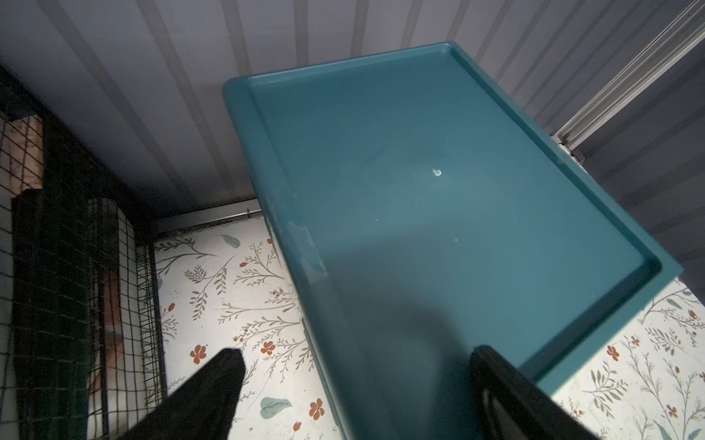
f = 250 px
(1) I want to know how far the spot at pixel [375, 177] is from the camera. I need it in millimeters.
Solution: 131mm
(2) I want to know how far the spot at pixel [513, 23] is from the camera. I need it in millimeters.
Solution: 294mm
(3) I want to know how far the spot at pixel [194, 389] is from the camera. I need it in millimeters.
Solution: 72mm
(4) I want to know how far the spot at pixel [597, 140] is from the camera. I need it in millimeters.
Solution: 521mm
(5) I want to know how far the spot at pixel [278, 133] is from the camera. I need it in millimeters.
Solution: 134mm
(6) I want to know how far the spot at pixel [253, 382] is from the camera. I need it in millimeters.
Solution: 268mm
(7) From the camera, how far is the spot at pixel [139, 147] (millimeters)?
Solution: 268mm
